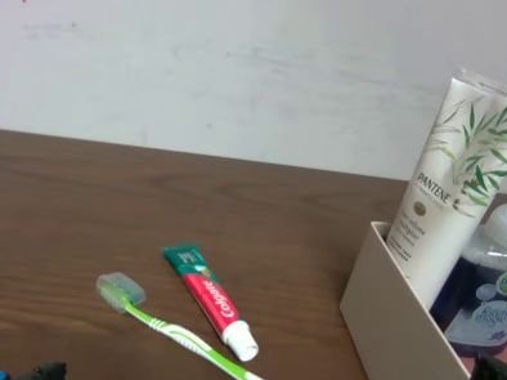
From the camera's view, can you rule out the bottle seen at [502, 277] being to the right of the toothpaste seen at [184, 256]? Answer in JSON.
Answer:
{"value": "no"}
If the bottle seen at [502, 277] were dragged vertically to the bottom of the photo, would the bottom-left quarter contain it? Answer in JSON.
Answer:
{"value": "no"}
Sliding the camera sideways to get the tube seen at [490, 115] out of the shot quickest, which way should it move, right or left? Answer in JSON.
Answer:
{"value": "left"}
If the picture were gradually cropped from its right side, which of the tube or the toothpaste would survive longer? Answer in JSON.
Answer:
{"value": "the toothpaste"}
Which is safer from a crop that removes the bottom part of the photo, the bottle seen at [502, 277] or the tube? Answer in JSON.
Answer:
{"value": "the tube"}
